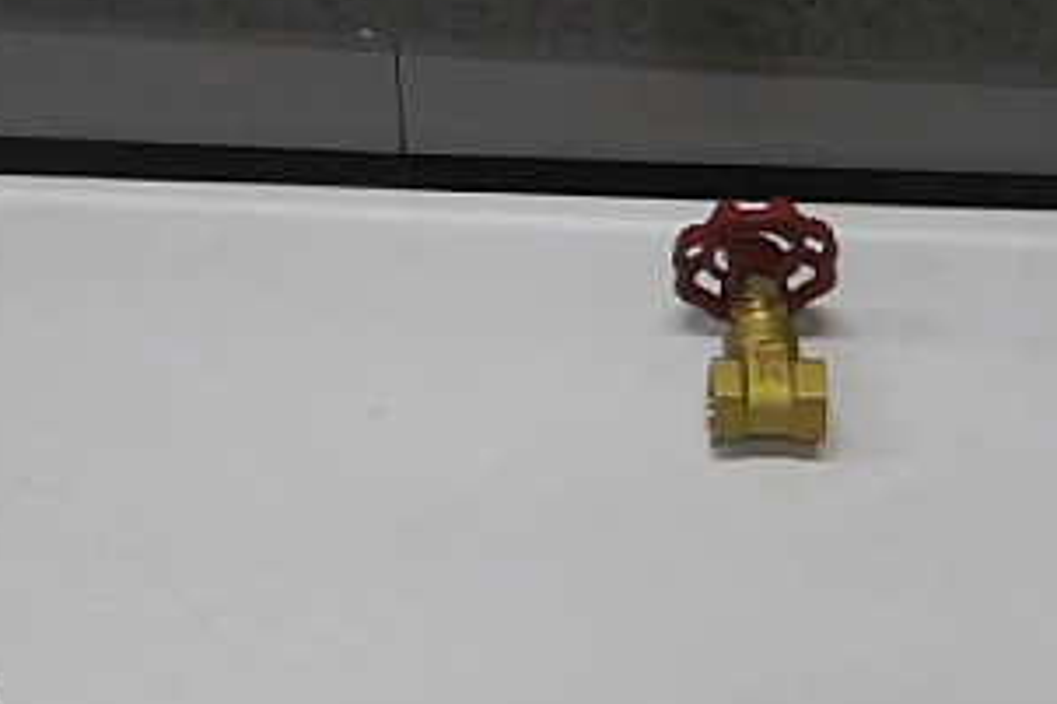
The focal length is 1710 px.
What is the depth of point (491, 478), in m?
0.491
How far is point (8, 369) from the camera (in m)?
0.507
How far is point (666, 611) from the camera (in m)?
0.459
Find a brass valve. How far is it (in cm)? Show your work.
Location: (754, 264)
Edge pixels: (756, 204), (756, 439)
Size in the image = 439 − 204 = 235 px
Actual size ≈ 7.4 cm
Distance = focal length × actual size ÷ size in the image = 1710 × 7.4 ÷ 235 = 53.8 cm
